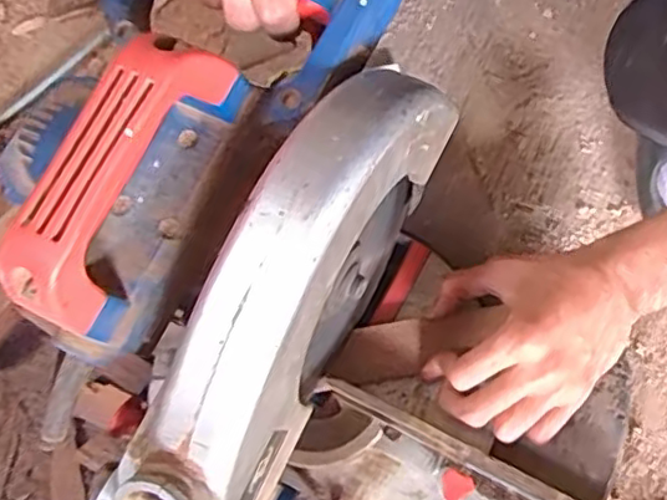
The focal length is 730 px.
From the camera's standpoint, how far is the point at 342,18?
0.34 metres

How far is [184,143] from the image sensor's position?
34.4cm

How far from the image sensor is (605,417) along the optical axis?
0.44 metres

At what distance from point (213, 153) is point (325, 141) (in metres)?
0.06

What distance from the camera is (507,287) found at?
43.9 centimetres

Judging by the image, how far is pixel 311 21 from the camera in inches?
14.28

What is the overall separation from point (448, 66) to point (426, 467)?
0.31 meters

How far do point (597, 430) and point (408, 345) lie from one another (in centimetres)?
13.2

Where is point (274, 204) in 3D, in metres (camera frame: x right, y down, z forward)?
(-0.021, -0.018, 0.293)

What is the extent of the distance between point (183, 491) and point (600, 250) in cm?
26.9

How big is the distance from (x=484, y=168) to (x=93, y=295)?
0.33m

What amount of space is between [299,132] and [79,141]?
0.275ft

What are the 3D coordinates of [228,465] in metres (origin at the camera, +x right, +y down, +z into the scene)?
(-0.040, 0.087, 0.306)

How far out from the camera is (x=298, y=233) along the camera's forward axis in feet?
0.95

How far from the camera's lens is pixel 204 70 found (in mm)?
305

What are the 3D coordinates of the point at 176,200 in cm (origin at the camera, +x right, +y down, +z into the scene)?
(-6.8, -2.2, 33.9)

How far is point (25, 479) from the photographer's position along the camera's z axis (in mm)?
530

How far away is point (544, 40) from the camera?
0.57 meters
